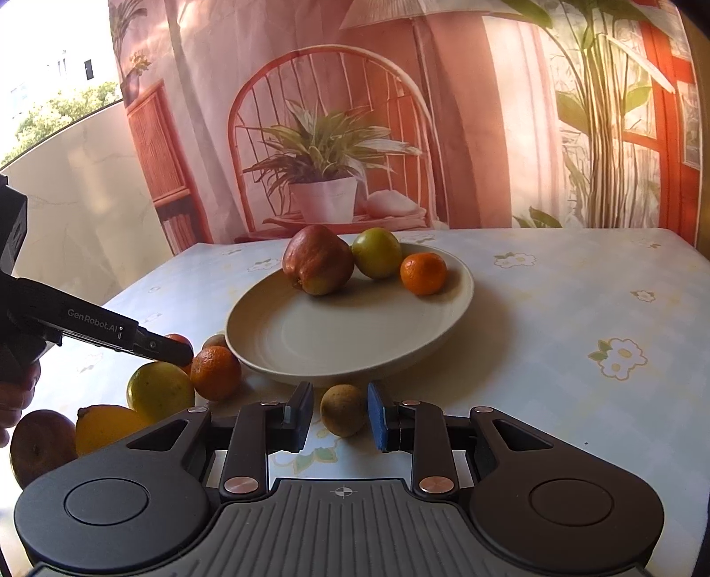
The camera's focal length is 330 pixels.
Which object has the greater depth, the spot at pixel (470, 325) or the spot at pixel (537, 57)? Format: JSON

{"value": "spot at pixel (537, 57)"}

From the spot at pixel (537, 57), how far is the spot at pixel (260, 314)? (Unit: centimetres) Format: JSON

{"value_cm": 52.1}

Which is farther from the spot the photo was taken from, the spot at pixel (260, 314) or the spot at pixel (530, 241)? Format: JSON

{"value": "spot at pixel (530, 241)"}

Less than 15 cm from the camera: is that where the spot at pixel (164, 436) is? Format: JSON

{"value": true}

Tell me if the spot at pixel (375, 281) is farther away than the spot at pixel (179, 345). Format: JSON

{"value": true}

